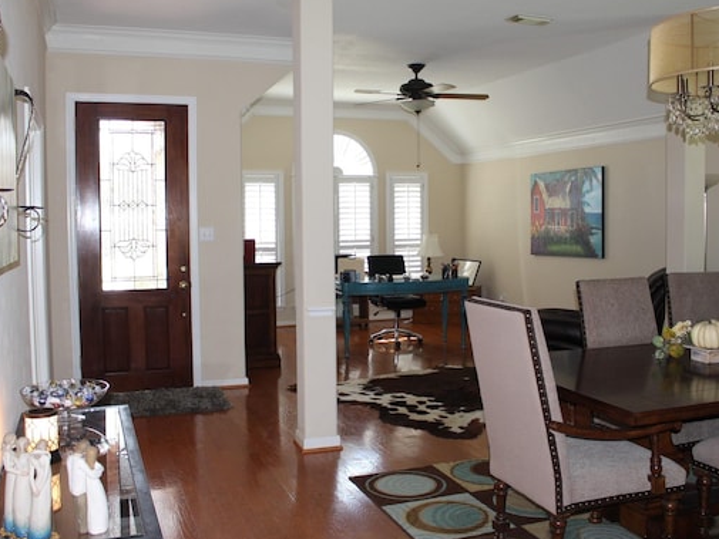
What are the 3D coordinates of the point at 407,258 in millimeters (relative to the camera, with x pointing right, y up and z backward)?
(681, 160, -10493)

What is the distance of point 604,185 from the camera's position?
7817mm

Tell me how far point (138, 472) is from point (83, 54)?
4646 millimetres

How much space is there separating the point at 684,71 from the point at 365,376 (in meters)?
4.14

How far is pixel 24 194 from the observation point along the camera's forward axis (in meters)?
3.56

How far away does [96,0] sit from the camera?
512 centimetres

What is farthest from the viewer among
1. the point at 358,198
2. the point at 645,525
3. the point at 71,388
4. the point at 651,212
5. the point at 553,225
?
the point at 358,198

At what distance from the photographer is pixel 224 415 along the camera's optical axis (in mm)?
5418

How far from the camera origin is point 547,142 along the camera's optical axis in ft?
28.4

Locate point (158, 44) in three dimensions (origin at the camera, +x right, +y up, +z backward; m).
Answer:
(-1.61, 1.80, -6.03)

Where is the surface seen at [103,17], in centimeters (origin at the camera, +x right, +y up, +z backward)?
(-189, 186, -556)

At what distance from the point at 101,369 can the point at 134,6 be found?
2805 millimetres

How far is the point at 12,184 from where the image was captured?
2.28 metres

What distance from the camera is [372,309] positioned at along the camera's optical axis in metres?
10.3

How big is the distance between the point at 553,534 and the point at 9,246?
2.15 meters

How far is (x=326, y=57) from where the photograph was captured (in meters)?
4.47

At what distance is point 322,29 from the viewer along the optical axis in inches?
175

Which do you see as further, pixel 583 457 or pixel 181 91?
pixel 181 91

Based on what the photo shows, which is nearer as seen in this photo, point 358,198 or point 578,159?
point 578,159

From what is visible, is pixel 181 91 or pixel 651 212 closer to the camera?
pixel 181 91

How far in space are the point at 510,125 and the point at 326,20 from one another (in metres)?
4.88

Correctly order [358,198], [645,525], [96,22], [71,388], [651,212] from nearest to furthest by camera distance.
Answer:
[71,388], [645,525], [96,22], [651,212], [358,198]

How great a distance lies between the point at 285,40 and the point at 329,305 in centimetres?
273
